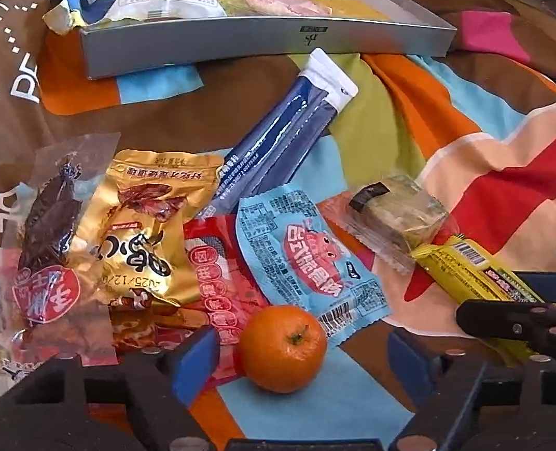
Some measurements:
Question: I'd like to know which is nearer the camera: point [339, 257] or the gold packet at [149, 227].
Answer: gold packet at [149, 227]

Question: How far does the camera sit from point [372, 124]? Give it in centimeters. Just the number.
Answer: 26.5

Question: Give the pixel coordinates of a blue stick pack.
Answer: [279, 134]

Question: Point to a red packet.
Answer: [217, 279]

